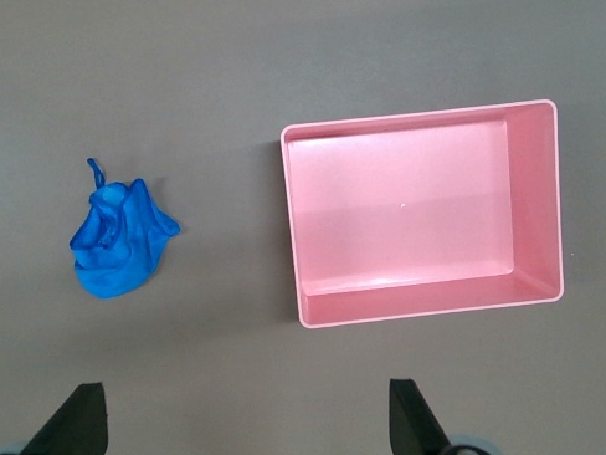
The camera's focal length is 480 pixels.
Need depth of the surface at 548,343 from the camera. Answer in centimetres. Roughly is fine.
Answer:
About 71 centimetres
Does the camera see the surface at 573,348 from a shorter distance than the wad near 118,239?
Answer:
No
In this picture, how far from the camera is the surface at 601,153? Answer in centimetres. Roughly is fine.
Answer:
About 67 centimetres
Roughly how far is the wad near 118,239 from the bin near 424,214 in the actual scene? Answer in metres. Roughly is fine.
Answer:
About 0.41 metres
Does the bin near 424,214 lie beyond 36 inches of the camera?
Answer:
No
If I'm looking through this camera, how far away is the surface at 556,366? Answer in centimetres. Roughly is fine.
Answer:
About 71 centimetres
